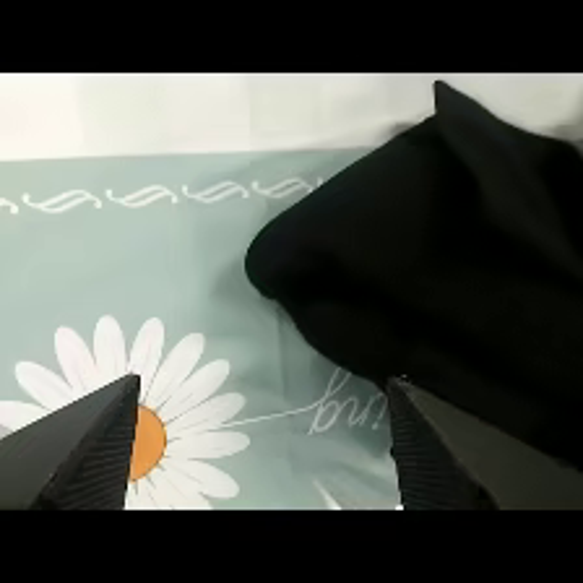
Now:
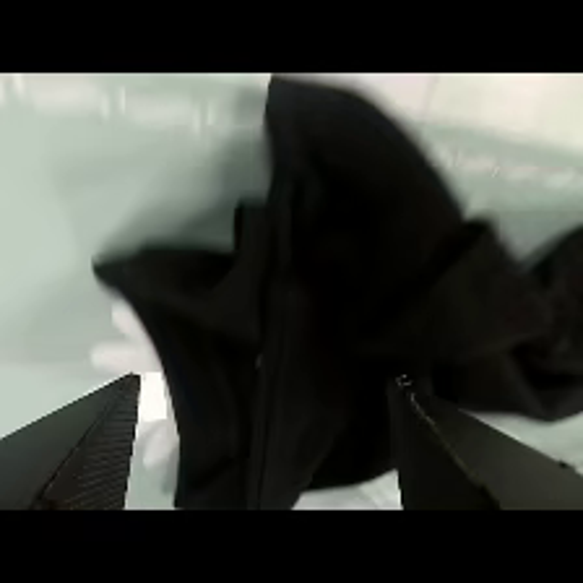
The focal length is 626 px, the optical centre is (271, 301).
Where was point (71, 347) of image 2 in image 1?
out of view
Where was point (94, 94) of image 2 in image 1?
out of view
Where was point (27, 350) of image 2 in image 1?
out of view
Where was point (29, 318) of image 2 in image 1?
out of view
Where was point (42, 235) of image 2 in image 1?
out of view
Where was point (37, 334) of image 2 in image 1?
out of view
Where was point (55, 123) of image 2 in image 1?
out of view
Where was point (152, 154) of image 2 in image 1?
out of view
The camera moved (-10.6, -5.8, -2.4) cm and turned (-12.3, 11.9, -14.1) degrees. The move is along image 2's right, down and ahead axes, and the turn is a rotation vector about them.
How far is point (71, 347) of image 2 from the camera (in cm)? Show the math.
Match in image 1: out of view, so can't triangulate
Depth ≈ 25.5 cm
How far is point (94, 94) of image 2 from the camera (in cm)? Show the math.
Match in image 1: out of view, so can't triangulate
Depth ≈ 22.8 cm
